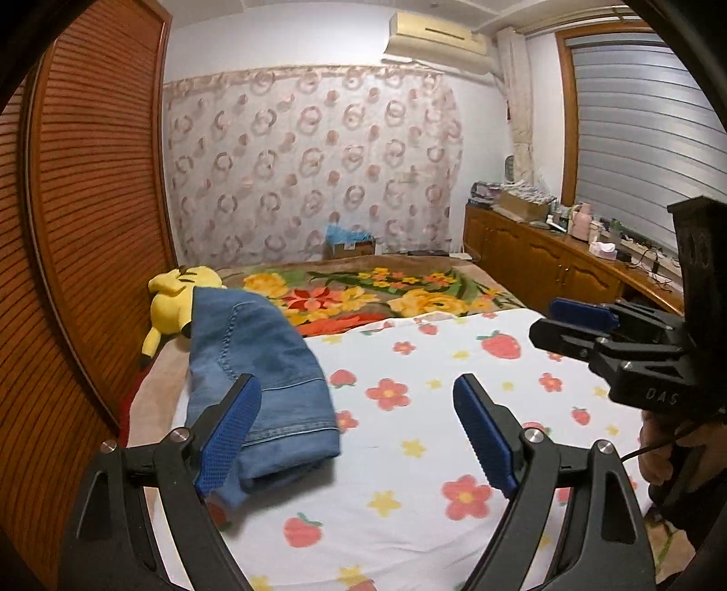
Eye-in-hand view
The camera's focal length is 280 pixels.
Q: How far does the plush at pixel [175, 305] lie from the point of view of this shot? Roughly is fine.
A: Around 3 feet.
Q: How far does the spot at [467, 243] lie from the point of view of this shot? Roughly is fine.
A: Around 8 feet.
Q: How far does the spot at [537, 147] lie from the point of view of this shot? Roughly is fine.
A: Around 5 feet.
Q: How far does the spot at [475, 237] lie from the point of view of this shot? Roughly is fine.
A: Around 7 feet.
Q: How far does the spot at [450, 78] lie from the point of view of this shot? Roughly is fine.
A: Around 5 feet.
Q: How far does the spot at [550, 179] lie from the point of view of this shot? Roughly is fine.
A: Around 5 feet.
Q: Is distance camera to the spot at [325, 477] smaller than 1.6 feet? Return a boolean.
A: True
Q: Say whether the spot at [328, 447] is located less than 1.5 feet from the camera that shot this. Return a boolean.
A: True
